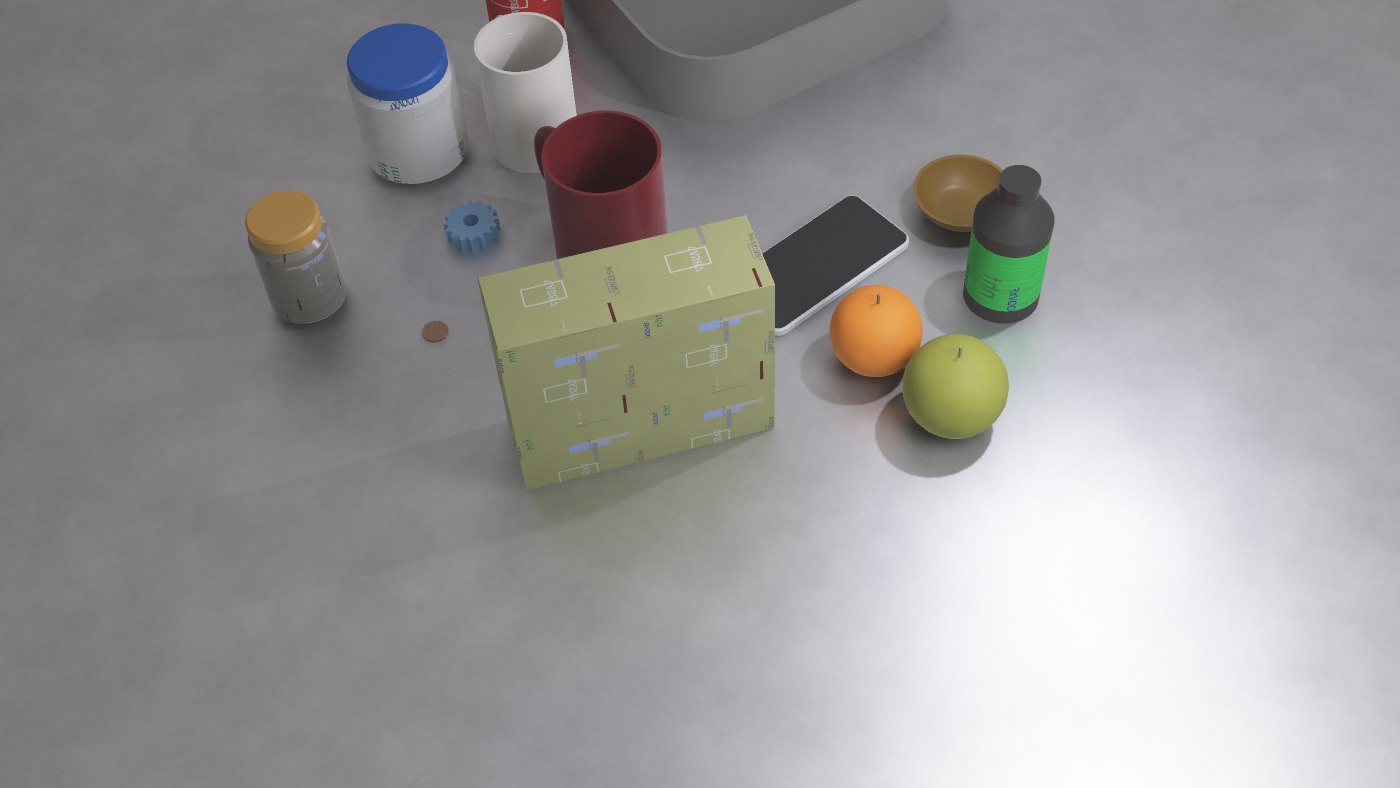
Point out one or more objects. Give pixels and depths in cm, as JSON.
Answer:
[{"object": "jar", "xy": [407, 103], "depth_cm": 132.5}, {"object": "phone", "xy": [829, 258], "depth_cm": 132.3}]

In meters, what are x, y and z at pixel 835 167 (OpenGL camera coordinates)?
(0.113, 0.189, -1.395)

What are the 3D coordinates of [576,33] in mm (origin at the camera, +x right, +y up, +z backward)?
(-112, 326, -1507)

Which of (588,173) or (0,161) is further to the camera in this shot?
(0,161)

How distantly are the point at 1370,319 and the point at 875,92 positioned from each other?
44.9 centimetres

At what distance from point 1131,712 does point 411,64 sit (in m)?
0.735

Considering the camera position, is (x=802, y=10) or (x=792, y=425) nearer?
(x=792, y=425)

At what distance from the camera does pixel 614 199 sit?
1.235 meters

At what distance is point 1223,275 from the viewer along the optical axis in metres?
1.309

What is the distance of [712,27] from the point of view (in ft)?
4.925

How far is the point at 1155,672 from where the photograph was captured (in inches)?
43.46

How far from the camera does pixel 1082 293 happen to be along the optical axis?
51.29 inches

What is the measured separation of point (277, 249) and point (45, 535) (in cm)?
26.4

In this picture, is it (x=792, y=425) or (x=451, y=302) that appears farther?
(x=451, y=302)

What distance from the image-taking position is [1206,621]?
112.6 centimetres

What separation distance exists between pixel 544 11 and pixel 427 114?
0.591 feet

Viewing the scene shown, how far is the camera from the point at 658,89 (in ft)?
4.691

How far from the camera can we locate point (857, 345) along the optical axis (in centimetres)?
121.8
